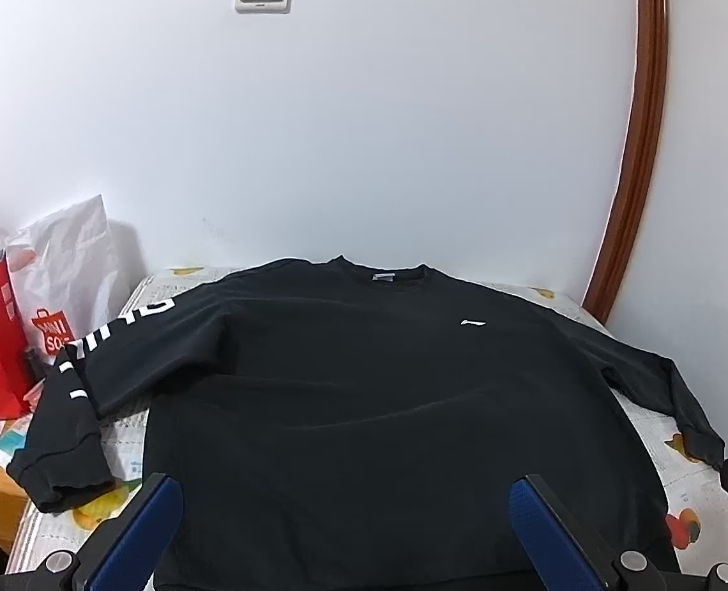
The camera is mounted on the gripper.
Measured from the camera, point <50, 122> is 496 mm away.
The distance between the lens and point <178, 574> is 198 mm.
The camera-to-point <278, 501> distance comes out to 277 mm.
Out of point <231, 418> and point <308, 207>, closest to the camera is point <231, 418>.
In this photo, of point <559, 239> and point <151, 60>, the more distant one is point <559, 239>.
